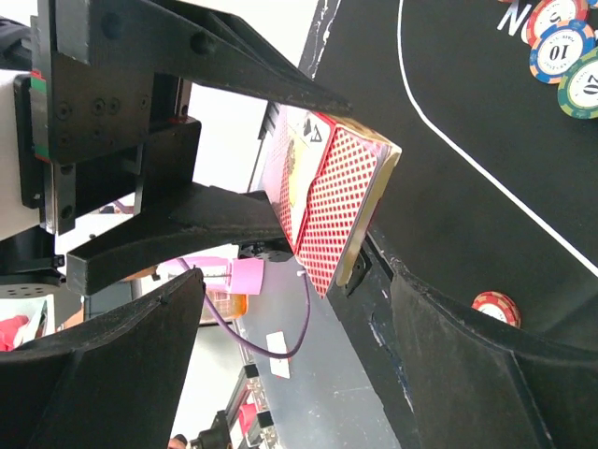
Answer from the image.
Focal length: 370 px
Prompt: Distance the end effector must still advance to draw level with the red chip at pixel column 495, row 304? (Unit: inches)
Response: 2.5 in

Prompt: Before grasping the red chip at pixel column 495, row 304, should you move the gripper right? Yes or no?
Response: yes

